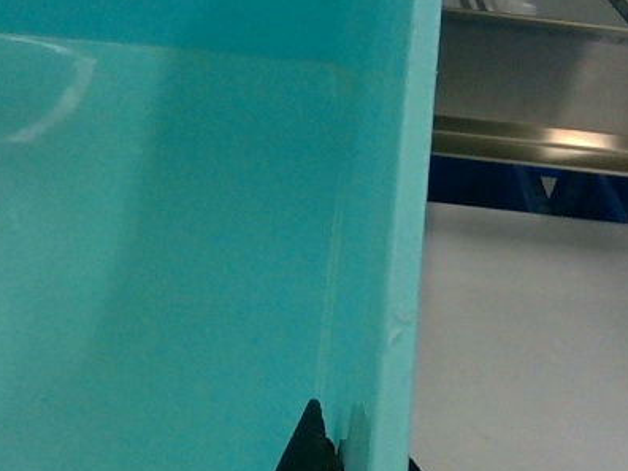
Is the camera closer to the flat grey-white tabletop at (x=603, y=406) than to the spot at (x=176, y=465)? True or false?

false

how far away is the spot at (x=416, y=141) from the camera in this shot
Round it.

3 in

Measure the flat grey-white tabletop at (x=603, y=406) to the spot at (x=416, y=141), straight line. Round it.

15 in

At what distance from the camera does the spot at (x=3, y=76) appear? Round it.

8 in

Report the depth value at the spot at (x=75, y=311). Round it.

7 in

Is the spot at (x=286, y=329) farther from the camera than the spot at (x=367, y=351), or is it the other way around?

the spot at (x=286, y=329)

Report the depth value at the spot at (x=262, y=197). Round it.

7 in

